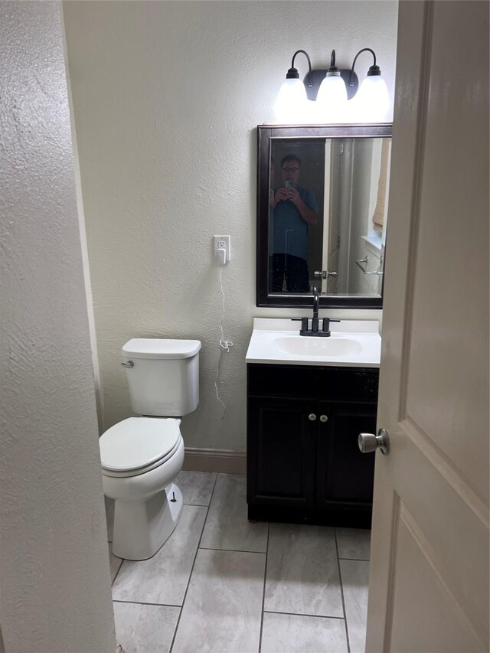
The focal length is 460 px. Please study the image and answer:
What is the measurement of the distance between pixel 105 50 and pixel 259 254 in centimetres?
118

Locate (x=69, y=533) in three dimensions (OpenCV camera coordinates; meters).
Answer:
(-0.38, 0.45, 1.00)

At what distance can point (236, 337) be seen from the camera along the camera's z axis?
7.82 ft

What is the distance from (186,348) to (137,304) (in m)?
0.40

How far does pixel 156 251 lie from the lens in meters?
2.31

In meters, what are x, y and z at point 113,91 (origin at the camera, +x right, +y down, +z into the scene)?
(-0.62, -1.11, 2.15)

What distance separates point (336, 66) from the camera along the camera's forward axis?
2041 millimetres

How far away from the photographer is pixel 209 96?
2.13 meters

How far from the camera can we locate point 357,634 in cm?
157

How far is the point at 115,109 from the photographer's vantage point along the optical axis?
7.13 ft

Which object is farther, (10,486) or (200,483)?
(200,483)

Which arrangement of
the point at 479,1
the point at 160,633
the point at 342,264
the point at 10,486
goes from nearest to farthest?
1. the point at 479,1
2. the point at 10,486
3. the point at 160,633
4. the point at 342,264

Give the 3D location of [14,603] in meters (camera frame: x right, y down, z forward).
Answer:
(-0.40, 0.48, 0.79)

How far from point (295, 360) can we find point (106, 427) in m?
1.25

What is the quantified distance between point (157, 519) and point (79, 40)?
220 cm

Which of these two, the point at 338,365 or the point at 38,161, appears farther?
the point at 338,365

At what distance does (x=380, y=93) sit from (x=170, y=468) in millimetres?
1824

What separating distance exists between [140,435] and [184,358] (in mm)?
407

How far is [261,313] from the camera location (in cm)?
234

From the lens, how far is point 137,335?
243 centimetres

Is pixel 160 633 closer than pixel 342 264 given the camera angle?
Yes

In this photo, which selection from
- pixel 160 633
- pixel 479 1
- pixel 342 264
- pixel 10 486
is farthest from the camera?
pixel 342 264

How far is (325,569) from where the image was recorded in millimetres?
1865
